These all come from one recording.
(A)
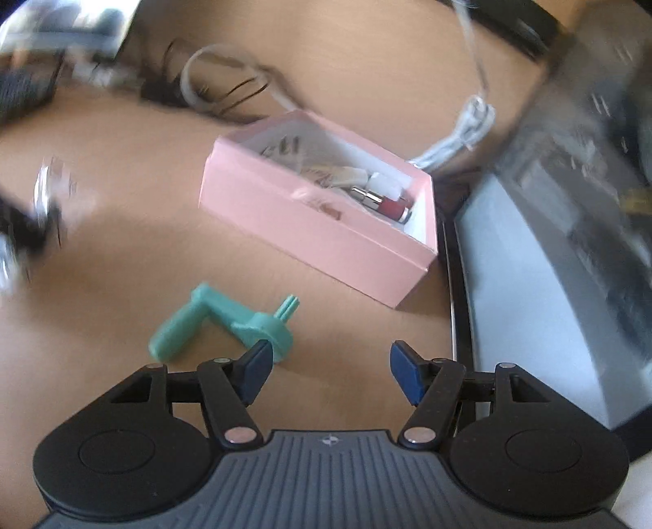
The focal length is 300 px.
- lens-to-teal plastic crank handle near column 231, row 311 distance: 176 millimeters
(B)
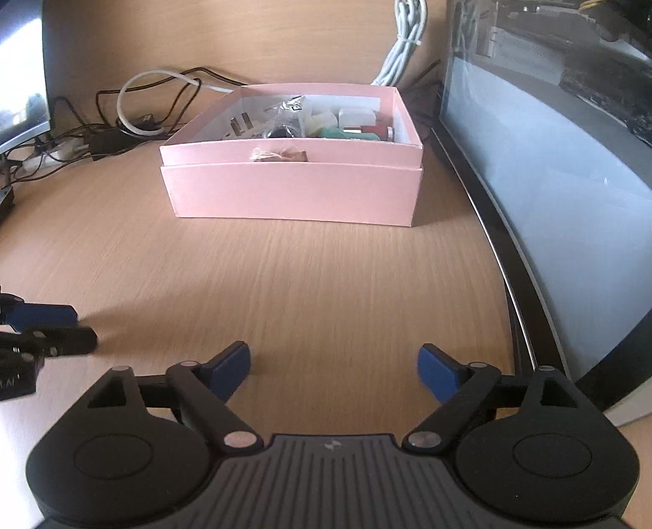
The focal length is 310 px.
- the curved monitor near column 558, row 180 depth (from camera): 126 millimeters
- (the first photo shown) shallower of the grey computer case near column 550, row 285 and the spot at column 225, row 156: the grey computer case near column 550, row 285
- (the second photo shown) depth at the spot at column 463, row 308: 181 millimeters
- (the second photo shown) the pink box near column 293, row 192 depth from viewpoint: 225 millimeters
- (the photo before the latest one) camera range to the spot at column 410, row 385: 98 millimeters
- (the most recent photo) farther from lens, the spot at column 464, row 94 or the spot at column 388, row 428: the spot at column 464, row 94
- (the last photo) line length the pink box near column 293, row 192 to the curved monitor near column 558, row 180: 175 millimeters
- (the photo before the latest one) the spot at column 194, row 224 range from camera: 235 millimeters
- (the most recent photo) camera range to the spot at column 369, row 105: 343 millimeters
